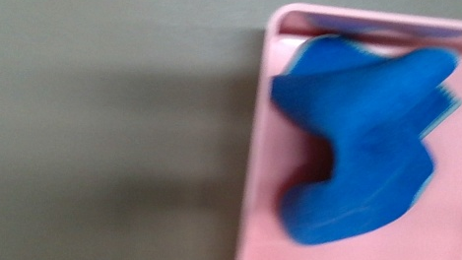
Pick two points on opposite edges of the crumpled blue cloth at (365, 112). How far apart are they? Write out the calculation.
Actual span ≈ 15.9 cm
Endpoints: (363, 48), (371, 231)
Apparent span = √((371 - 363)² + (231 - 48)²) = 183 px
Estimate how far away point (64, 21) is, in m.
0.317
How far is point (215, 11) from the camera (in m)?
0.313
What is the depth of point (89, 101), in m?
0.339
